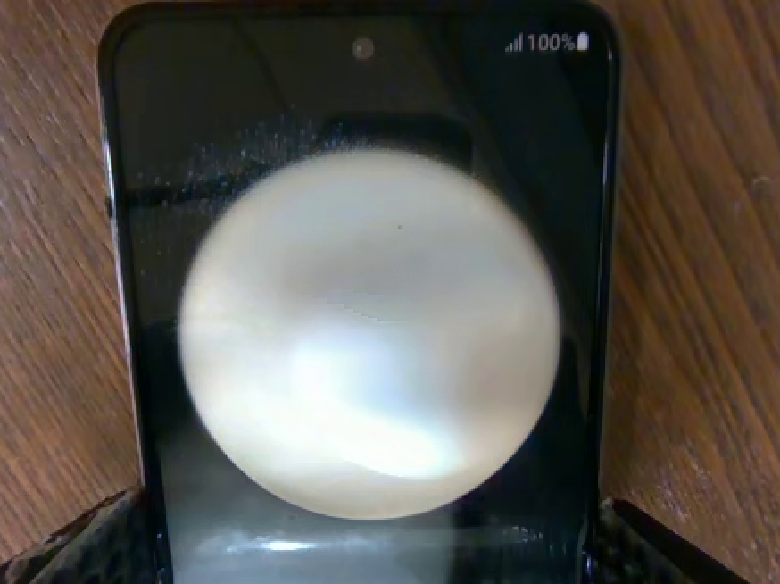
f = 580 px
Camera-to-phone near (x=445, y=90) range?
8.1 centimetres
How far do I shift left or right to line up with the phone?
0.9 centimetres right
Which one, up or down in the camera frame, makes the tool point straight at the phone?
up
